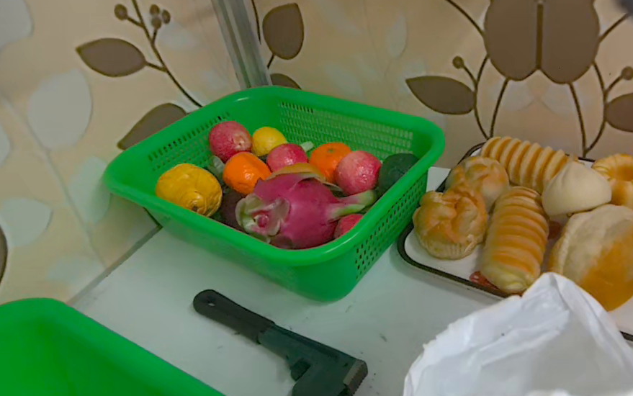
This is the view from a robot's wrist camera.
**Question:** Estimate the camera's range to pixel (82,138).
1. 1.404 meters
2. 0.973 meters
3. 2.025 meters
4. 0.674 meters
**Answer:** 4. 0.674 meters

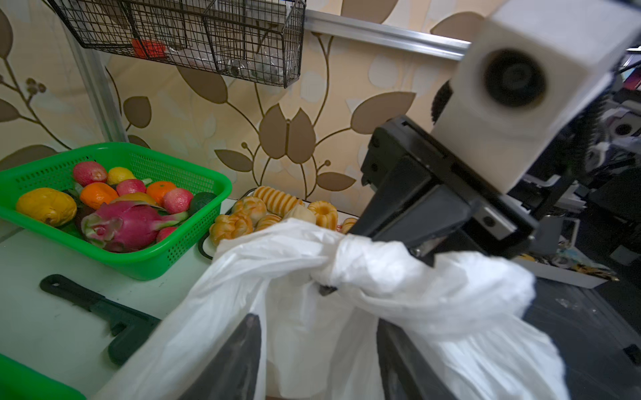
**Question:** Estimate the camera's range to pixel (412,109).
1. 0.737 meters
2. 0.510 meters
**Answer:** 2. 0.510 meters

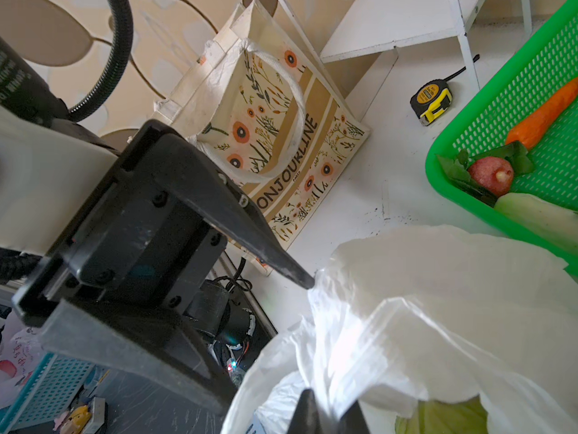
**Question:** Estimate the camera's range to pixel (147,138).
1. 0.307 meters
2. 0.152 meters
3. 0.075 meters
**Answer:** 2. 0.152 meters

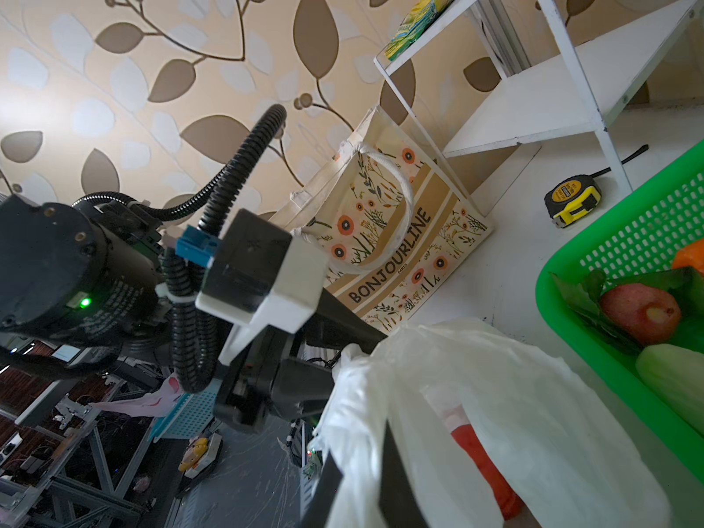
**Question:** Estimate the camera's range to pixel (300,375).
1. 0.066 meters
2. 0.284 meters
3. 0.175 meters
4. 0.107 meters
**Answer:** 3. 0.175 meters

